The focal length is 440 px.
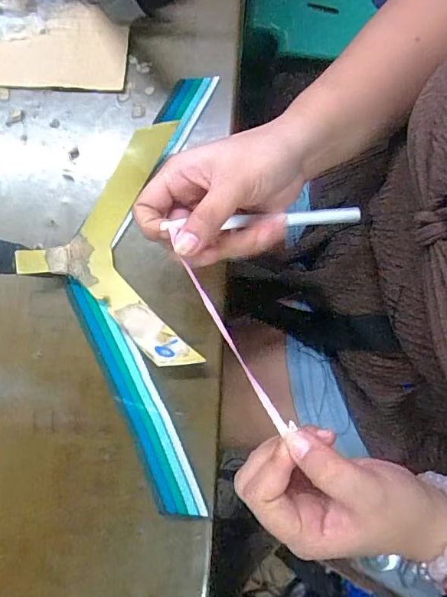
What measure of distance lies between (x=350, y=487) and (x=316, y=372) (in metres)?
0.240

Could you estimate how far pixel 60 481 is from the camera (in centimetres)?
33.9

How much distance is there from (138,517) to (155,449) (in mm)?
48

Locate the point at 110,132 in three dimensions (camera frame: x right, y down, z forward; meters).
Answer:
(-0.097, -0.143, 0.366)

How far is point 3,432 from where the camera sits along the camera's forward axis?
34.2cm

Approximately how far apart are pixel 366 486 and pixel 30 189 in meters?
0.324

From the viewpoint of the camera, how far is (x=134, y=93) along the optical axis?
14.58 inches

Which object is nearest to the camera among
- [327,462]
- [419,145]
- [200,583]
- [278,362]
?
[327,462]

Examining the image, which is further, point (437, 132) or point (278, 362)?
point (278, 362)

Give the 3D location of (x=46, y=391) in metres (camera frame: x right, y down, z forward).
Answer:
(-0.135, 0.070, 0.343)

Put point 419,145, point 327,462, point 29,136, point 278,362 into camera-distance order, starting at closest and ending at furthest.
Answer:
1. point 327,462
2. point 419,145
3. point 29,136
4. point 278,362

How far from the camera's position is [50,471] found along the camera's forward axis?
1.114 feet

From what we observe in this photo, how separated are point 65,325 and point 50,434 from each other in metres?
0.082

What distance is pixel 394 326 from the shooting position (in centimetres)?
32.8

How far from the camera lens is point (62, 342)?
347 mm

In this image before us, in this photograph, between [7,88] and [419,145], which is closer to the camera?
[419,145]

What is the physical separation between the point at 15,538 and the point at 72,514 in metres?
0.042

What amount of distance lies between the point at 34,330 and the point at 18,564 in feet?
0.540

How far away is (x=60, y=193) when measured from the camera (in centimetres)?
36.0

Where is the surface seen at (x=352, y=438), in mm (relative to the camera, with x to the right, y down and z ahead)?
(128, 137, 448)

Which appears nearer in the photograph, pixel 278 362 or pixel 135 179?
pixel 135 179

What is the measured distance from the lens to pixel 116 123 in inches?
14.45

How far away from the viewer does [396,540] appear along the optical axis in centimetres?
24.1
